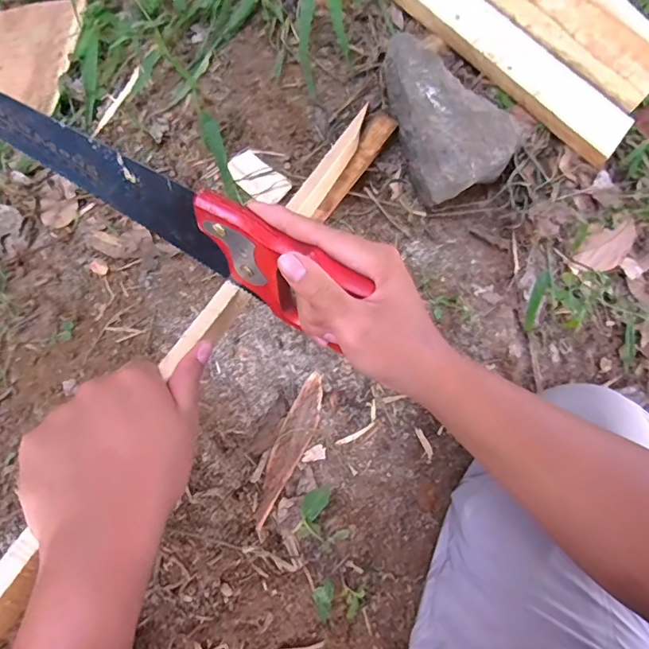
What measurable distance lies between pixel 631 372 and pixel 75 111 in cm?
79.8

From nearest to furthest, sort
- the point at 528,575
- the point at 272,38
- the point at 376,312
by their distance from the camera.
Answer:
the point at 376,312, the point at 528,575, the point at 272,38

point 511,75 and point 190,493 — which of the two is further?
point 511,75

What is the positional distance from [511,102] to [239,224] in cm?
40.7

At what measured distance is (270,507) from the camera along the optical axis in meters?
0.457

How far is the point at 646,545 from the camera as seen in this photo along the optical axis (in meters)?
0.305

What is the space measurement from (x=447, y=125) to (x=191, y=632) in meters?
0.541

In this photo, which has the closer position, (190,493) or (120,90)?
(190,493)

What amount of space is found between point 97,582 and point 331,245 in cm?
23.9

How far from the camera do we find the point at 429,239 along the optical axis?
1.764 feet

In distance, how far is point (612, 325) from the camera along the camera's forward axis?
0.599 metres

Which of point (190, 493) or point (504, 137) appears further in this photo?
point (504, 137)

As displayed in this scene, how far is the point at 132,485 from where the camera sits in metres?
0.283

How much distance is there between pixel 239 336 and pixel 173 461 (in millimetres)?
212

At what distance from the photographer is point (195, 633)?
42.4cm

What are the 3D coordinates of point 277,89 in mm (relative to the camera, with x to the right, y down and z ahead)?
(-55, -272, 552)

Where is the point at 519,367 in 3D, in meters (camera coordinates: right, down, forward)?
(0.229, 0.050, 0.560)

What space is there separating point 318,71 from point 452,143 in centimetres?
18.5

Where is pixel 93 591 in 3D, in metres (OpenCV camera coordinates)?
(-0.122, 0.141, 0.253)

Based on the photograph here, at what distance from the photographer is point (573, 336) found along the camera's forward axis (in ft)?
1.968

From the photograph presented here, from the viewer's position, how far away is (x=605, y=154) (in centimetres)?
52.9

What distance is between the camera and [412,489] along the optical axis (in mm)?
521

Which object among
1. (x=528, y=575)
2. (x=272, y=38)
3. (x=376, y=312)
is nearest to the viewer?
(x=376, y=312)
